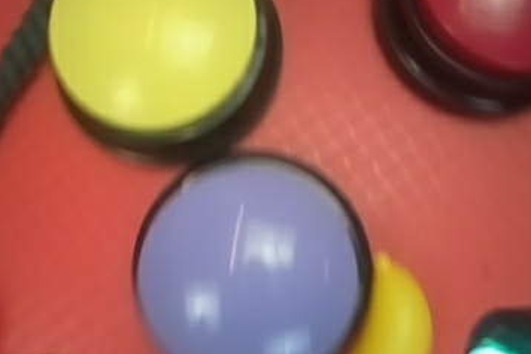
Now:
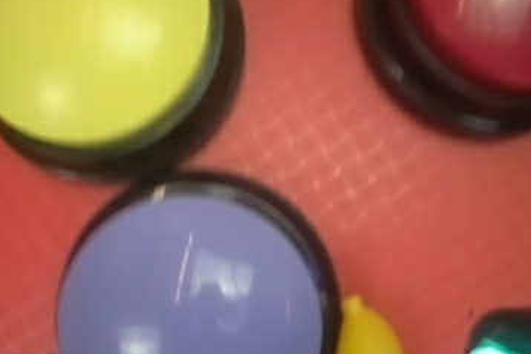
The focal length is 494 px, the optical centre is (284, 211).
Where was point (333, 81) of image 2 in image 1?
[357, 76]
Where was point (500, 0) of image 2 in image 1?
[495, 2]
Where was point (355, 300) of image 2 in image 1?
[384, 257]
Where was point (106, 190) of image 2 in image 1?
[170, 171]
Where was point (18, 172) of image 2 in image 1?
[94, 161]
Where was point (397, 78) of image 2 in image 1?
[410, 69]
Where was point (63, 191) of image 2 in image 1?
[132, 176]
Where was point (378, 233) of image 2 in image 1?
[400, 204]
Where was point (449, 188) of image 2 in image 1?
[460, 163]
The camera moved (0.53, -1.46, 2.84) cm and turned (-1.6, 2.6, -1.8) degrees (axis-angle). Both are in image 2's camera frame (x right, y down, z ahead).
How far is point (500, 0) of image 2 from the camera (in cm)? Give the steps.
Match in image 1: (495, 2)
Lens distortion: too large to triangulate
Depth by eye ≈ 13.1 cm
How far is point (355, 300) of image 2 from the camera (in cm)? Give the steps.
Match in image 1: (384, 257)
Lens distortion: small
Corrected for the turn = (384, 257) rotated by (1.6, -2.6, 1.8) degrees = (359, 246)
Shift in y = 246 - 300 = -54 px
Pixels from centre = 246 - 211 = 35 px
Depth = (focal length × move down - pixels from centre × move ahead) / shift = (494 × (-1.46) - 35 × 2.84) / (-54) = (-721.24 - 99.4) / (-54) = -820.64 / (-54) = 15.2 cm
